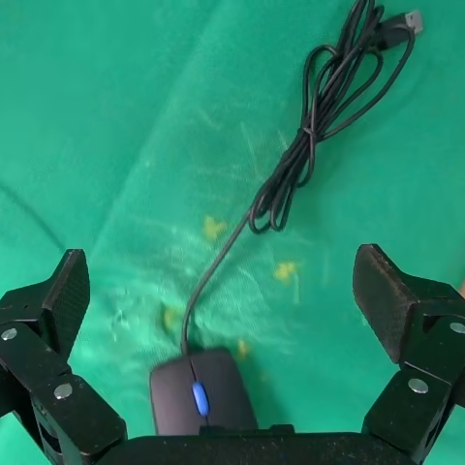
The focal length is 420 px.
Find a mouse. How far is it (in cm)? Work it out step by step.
Location: (202, 391)
Endpoints: (152, 395), (244, 388)
Span in the image = sqrt((244 - 152)**2 + (395 - 388)**2) = 92 px
True span ~ 5.5 cm
Depth = focal length * true span / span in the image = 420 * 5.5 / 92 = 25.1 cm
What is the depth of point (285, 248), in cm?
25.7
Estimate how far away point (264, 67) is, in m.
0.231
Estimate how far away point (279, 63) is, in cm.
23.2
